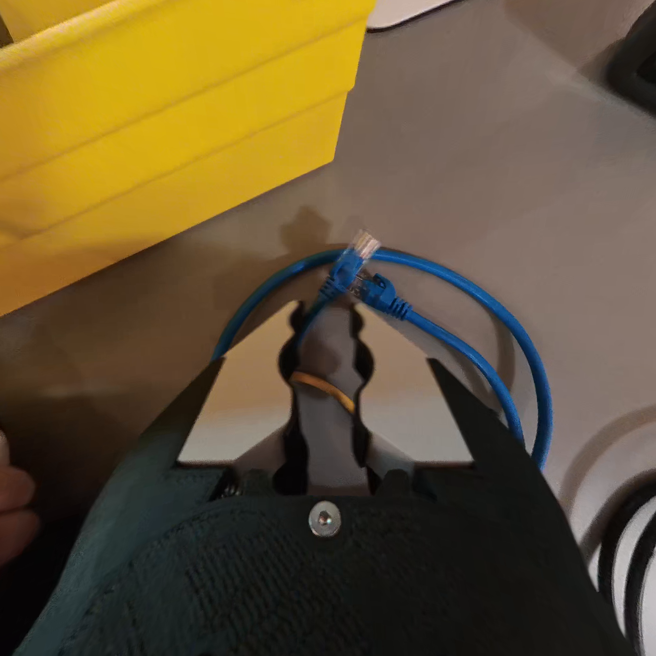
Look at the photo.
(1) What distance separates the spot at pixel x=182, y=480 from the camera? I need it in centimeters.
Solution: Close to 6.0 cm.
(2) How far back from the lens is the spot at pixel x=148, y=86? I need it in centimeters.
Solution: Looks like 7.2 cm.
(3) The spot at pixel x=4, y=94 — depth? I need it in centimeters.
Solution: It's roughly 5.9 cm from the lens.
(4) If you measured straight from the spot at pixel x=182, y=480 to the spot at pixel x=650, y=543 with a ruler, what would you get? I need it in centimeters.
Solution: It's about 21.5 cm.
